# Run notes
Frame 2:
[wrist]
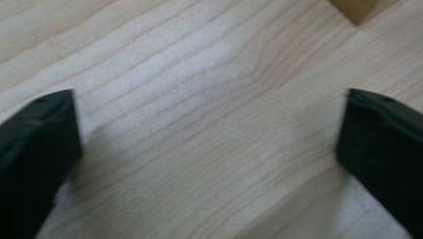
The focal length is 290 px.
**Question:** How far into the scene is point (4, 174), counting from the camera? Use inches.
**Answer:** 2.1 in

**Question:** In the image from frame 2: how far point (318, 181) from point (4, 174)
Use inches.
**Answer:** 3.6 in

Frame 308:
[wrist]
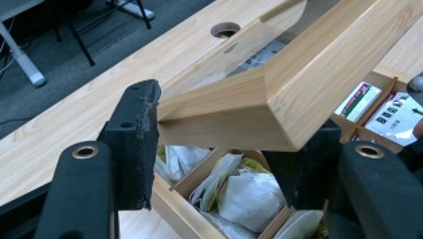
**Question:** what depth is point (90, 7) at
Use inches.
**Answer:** 82.7 in

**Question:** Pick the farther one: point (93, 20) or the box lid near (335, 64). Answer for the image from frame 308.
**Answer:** Point (93, 20)

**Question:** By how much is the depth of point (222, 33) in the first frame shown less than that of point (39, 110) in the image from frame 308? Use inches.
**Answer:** 51.2 in

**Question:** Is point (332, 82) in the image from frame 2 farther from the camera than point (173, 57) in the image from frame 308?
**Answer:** Nope

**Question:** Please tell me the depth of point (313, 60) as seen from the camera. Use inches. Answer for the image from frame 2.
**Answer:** 4.7 in

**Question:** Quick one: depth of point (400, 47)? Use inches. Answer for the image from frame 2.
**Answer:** 5.0 in

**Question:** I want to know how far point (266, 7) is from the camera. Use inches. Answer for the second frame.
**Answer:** 20.5 in

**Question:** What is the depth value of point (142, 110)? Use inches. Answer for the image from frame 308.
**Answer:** 3.6 in

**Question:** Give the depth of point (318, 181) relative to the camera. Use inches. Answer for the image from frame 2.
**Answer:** 4.0 in

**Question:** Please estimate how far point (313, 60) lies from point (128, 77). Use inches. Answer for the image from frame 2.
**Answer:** 2.9 in

